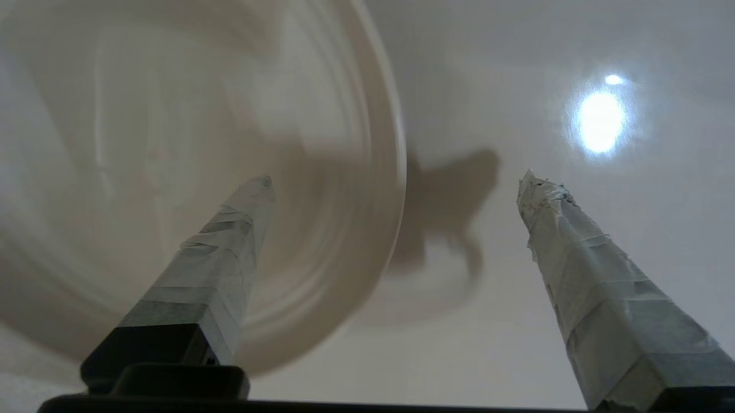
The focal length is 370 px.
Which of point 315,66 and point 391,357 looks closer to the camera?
point 315,66

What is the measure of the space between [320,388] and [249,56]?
5.91 inches

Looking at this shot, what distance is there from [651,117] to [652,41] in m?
0.02

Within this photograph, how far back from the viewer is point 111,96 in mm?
140

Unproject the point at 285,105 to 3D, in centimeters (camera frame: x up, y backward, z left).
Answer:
(3.9, -14.1, 3.3)

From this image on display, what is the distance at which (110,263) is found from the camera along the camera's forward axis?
154 millimetres

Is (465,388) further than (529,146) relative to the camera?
Yes

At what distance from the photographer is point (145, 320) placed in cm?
7.2

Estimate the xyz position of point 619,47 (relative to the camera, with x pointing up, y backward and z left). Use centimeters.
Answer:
(5.0, -11.5, -7.8)

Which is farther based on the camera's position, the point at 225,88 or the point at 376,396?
the point at 376,396

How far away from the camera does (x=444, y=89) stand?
0.407 feet

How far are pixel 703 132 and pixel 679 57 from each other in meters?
0.03

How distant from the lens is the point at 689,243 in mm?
137

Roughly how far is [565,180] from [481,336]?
0.07m

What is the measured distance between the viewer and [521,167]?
132mm

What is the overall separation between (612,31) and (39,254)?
0.734ft

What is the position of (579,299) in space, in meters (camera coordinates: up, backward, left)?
(-0.022, -0.087, -0.049)

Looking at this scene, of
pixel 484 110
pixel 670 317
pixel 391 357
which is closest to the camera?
pixel 670 317

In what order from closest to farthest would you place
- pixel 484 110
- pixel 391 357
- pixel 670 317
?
pixel 670 317 < pixel 484 110 < pixel 391 357

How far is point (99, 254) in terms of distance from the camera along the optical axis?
153mm

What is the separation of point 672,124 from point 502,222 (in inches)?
2.49

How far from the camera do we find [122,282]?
15.5 cm

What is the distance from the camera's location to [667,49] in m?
0.12
